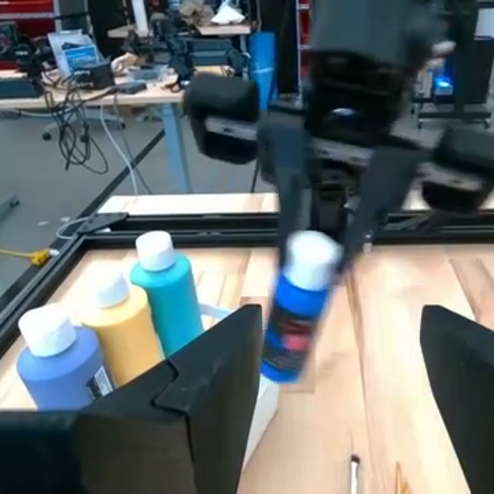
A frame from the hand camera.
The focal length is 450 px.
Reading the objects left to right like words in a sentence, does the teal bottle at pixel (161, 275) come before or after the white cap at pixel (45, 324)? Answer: After.
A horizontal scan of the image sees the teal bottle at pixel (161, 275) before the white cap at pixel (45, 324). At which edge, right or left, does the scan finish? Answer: Left.
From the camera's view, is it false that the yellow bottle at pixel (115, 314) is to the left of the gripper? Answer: No.
